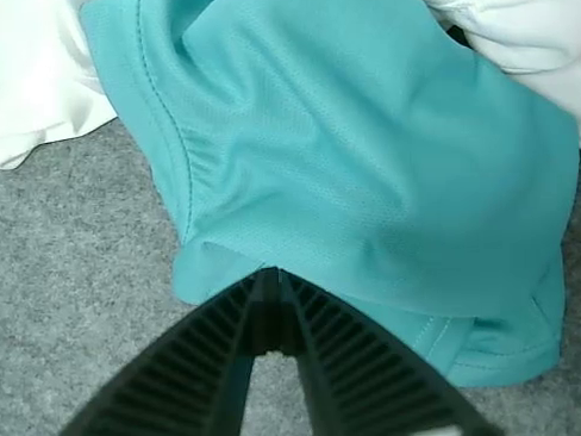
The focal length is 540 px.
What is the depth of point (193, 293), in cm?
22.2
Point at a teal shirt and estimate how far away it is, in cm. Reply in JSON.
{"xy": [326, 141], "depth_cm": 17.5}
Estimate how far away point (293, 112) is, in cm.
17.7
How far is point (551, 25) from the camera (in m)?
0.19
